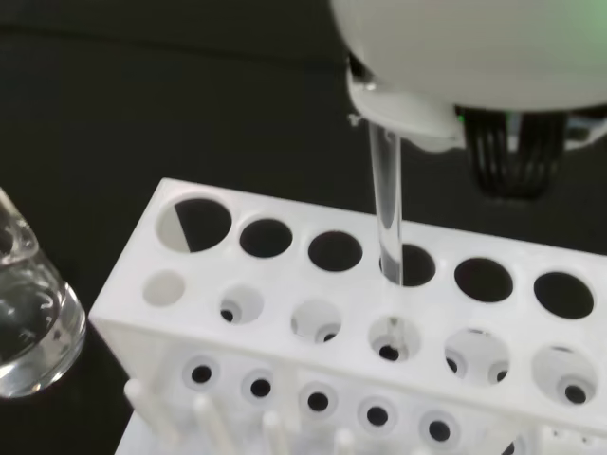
Of the white test tube rack at (285, 313) and point (64, 170), the shallower in depth is the white test tube rack at (285, 313).
Looking at point (591, 391) and point (108, 42), the camera sits closer to point (591, 391).
Judging by eye, point (418, 418) is 273 mm from the camera.
The white test tube rack at (285, 313) and point (314, 201) are 155 mm apart.
